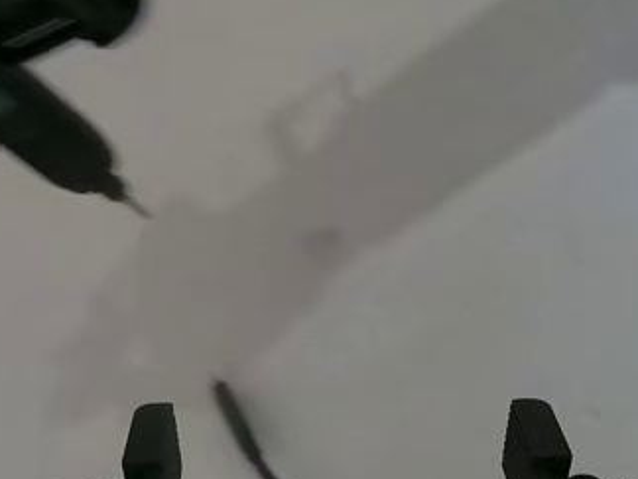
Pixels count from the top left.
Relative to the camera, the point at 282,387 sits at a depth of 30.0cm.
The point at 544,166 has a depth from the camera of 30.4cm.
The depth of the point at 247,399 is 30.4cm.
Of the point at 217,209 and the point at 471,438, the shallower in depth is the point at 471,438.
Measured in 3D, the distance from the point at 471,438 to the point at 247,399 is 9.3cm.
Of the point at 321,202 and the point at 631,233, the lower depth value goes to the point at 631,233.
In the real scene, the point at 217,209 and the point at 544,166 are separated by 14.7cm, point to point.
